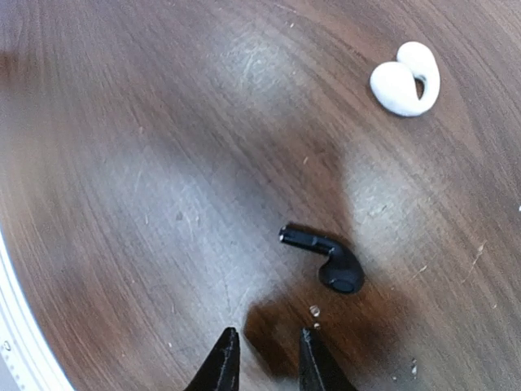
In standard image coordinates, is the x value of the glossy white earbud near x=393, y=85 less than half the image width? no
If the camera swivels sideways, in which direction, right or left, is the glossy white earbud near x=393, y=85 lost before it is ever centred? left
